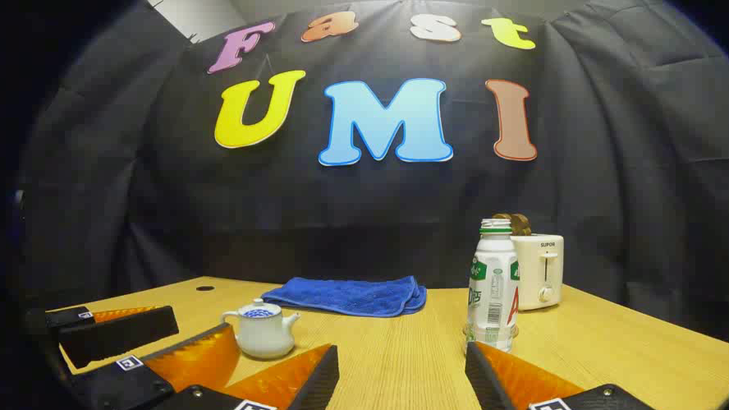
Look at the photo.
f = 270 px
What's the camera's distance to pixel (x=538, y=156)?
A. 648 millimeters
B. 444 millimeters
A
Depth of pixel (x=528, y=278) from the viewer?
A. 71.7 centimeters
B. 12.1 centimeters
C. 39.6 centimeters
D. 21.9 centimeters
C
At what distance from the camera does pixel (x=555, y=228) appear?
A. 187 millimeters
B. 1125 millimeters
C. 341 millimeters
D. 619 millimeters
D
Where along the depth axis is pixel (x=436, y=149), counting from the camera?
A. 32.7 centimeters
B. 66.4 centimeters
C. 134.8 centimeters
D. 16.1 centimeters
B
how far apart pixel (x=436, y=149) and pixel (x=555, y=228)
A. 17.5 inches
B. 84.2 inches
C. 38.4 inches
A
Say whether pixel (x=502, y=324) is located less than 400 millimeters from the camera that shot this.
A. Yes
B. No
A
